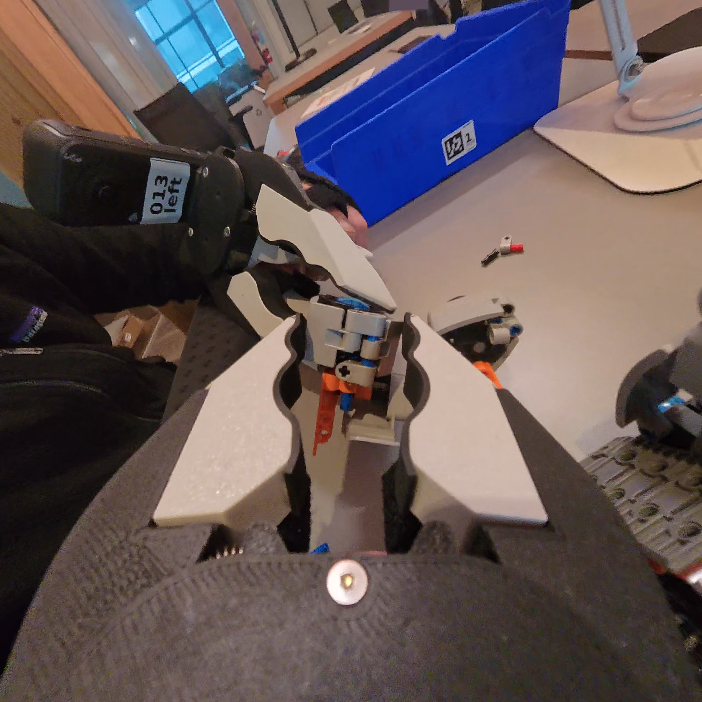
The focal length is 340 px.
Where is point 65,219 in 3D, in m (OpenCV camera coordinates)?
(-0.138, -0.064, 0.162)

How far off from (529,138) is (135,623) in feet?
1.653

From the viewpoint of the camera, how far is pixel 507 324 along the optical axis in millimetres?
163

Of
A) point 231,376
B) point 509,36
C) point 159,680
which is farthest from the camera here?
point 509,36

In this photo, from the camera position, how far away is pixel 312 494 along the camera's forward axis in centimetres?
21.7

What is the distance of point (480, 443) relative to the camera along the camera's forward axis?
7.7cm

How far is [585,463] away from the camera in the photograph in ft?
0.445

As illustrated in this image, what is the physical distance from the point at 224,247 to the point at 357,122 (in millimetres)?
425

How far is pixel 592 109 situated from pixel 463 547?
1.587 feet

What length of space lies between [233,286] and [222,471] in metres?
0.166

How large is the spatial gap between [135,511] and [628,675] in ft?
0.254

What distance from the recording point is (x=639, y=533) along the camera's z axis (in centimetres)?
9.2

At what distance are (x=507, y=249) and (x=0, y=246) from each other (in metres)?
0.458

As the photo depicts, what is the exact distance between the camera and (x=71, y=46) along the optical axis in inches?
122.64

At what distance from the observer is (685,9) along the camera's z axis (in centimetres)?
42.4

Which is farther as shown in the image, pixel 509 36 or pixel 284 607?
pixel 509 36

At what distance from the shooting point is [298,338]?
0.400 feet

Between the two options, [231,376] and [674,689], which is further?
[231,376]

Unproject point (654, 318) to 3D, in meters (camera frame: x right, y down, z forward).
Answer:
(0.175, -0.019, 0.194)

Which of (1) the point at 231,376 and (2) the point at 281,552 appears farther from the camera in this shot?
(1) the point at 231,376

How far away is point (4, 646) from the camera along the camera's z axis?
0.210 meters

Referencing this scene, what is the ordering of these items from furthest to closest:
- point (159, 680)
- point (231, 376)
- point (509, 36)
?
point (509, 36)
point (231, 376)
point (159, 680)

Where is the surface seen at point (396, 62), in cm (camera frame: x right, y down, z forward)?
(6.4, -41.7, 48.5)
